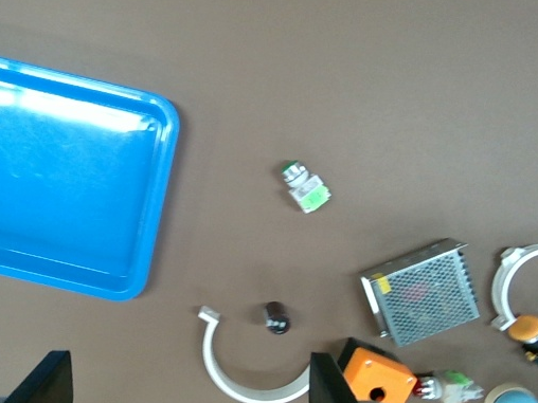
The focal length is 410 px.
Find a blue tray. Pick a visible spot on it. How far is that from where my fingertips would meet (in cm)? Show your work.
Where the fingertips would meet: at (190, 376), depth ≈ 16.4 cm
Blue tray: at (33, 169), depth ≈ 52.7 cm
Ahead = object depth − fingertip depth = 52.7 − 16.4 = 36.3 cm
Right of the fingertips ≈ -22.5 cm
Down from the fingertips ≈ -12.9 cm
Total distance = √(ahead² + right² + down²) = √(36.3² + (-22.5)² + (-12.9)²) = 44.6 cm
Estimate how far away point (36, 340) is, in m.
0.566
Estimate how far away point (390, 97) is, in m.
0.508
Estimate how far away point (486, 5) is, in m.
0.489
